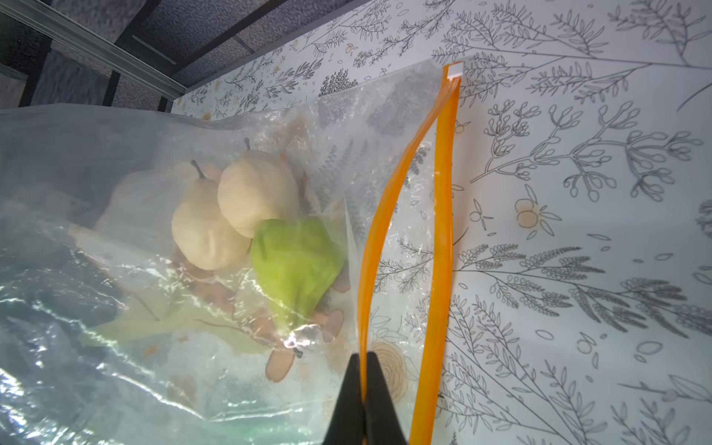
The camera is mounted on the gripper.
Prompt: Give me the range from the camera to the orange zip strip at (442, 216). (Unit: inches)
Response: Along the camera's viewing axis, the orange zip strip at (442, 216) is 6.9 inches out.

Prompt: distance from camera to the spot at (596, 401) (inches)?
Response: The spot at (596, 401) appears at a camera distance of 4.9 inches.

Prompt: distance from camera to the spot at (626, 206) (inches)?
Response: The distance between the lens and the spot at (626, 206) is 5.1 inches.

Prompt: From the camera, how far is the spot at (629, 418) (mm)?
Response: Along the camera's viewing axis, the spot at (629, 418) is 117 millimeters out.

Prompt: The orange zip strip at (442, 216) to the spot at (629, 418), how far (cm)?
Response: The straight-line distance between the orange zip strip at (442, 216) and the spot at (629, 418) is 12.7 centimeters.

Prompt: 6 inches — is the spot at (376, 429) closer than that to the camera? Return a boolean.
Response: True

